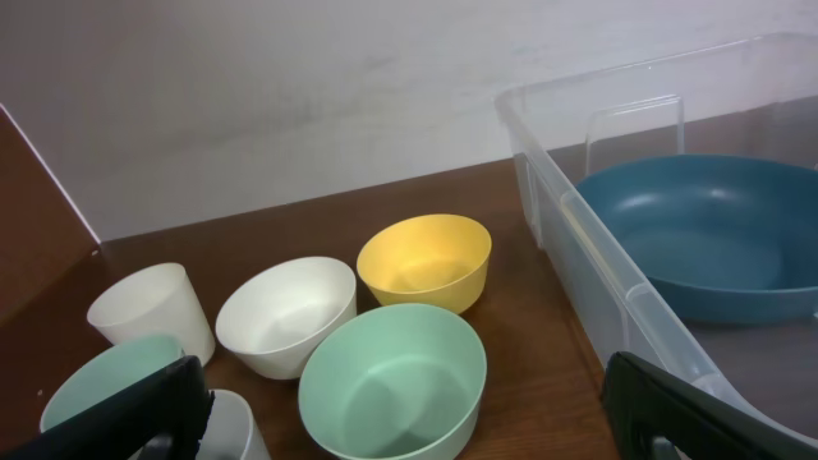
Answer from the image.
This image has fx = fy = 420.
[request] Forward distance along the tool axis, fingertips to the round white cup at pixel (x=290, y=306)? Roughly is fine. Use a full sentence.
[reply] The round white cup at pixel (x=290, y=306) lies ahead of the gripper tips, along the gripper axis, by 25 centimeters.
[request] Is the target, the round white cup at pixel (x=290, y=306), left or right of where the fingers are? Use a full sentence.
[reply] The lateral correction needed for the round white cup at pixel (x=290, y=306) is to the left.
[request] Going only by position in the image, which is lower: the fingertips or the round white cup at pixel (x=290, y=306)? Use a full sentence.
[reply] In the image, the fingertips appear lower than the round white cup at pixel (x=290, y=306).
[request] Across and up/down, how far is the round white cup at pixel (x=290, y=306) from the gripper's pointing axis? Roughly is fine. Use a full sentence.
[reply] To center the round white cup at pixel (x=290, y=306) on the tool axis, the gripper moves 11 centimeters to the left and 16 centimeters down.
